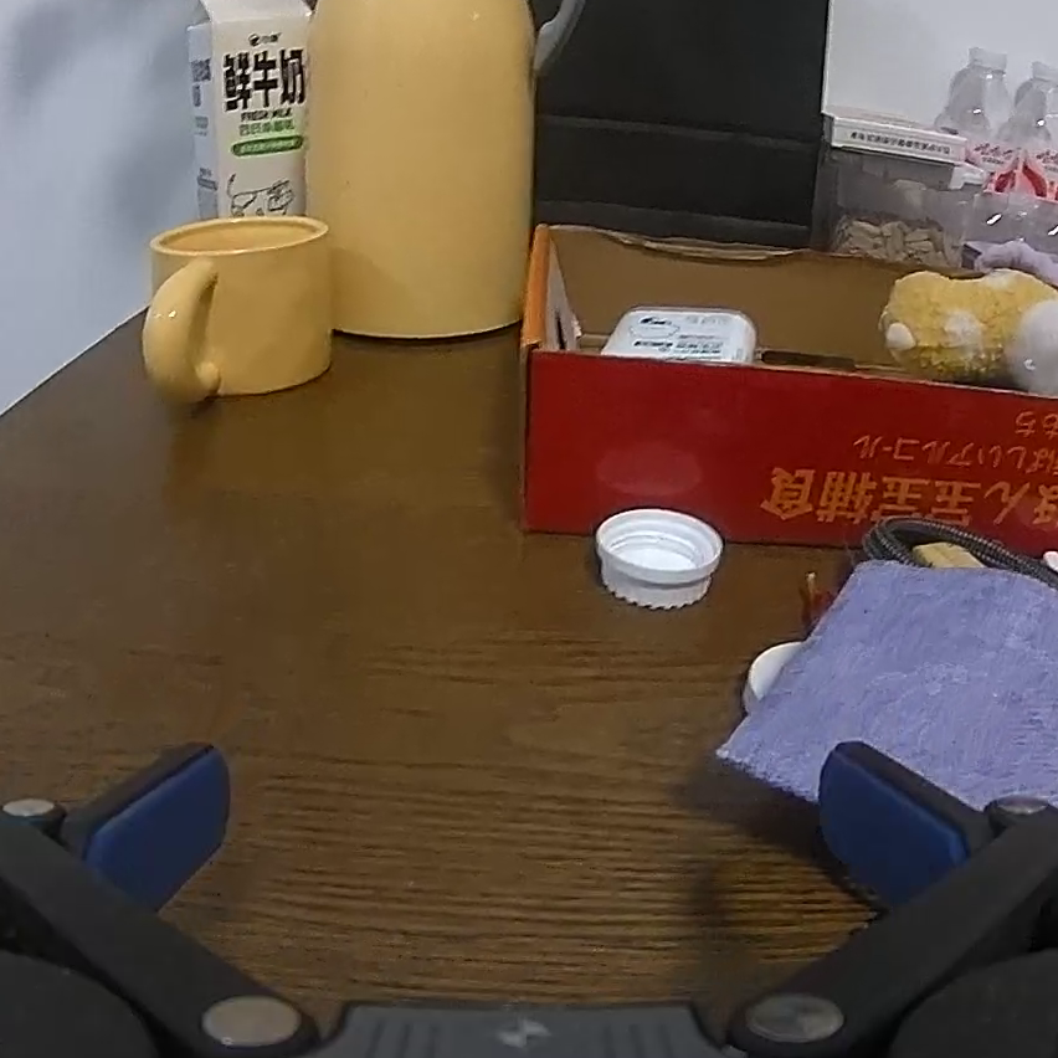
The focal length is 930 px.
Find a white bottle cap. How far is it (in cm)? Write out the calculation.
Position in the image: (658, 559)
Edge pixels: (600, 559), (719, 559)
Apparent span = 719 − 600 = 119 px
True span ≈ 3.8 cm
Distance = focal length × true span ÷ apparent span = 930 × 3.8 ÷ 119 = 29.7 cm
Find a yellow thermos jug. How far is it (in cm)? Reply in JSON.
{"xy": [424, 49], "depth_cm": 44.8}
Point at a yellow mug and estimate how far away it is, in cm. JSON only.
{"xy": [237, 318], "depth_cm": 42.3}
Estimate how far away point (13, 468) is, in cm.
37.2
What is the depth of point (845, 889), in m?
0.195
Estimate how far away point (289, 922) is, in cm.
18.4
